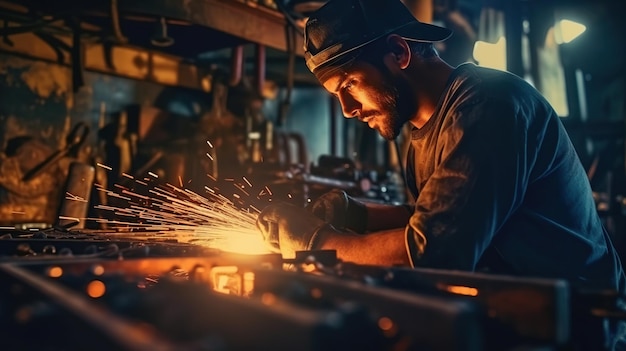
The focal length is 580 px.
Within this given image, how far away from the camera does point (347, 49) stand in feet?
7.41

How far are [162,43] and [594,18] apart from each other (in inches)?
184

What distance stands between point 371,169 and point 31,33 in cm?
285

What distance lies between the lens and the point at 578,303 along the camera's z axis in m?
1.18

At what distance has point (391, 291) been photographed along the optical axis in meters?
0.98

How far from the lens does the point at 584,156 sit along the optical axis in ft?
16.4

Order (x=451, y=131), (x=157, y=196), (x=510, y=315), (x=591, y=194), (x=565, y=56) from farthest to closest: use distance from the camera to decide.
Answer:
(x=565, y=56) > (x=157, y=196) > (x=591, y=194) > (x=451, y=131) > (x=510, y=315)

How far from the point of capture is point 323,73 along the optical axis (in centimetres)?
239

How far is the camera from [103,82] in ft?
14.2

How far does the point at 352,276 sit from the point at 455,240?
0.58m

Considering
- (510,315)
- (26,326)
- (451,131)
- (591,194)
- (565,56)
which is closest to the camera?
(26,326)

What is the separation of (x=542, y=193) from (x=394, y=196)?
286 cm

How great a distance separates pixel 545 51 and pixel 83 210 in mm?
5076

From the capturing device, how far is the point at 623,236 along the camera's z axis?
4.78 m

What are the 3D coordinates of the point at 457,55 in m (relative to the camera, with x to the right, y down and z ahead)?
(1.69, -1.40, 6.75)

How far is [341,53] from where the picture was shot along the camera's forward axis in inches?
89.4

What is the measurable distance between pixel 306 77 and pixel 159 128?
1.77 meters

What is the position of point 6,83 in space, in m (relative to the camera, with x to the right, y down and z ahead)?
(-2.02, -0.61, 3.82)

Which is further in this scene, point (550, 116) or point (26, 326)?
point (550, 116)

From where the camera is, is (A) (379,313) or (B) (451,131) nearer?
(A) (379,313)

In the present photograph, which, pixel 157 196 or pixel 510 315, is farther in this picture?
pixel 157 196

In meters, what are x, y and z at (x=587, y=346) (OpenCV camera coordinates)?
(0.56, 0.35, 1.18)

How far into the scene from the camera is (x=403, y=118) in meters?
2.41
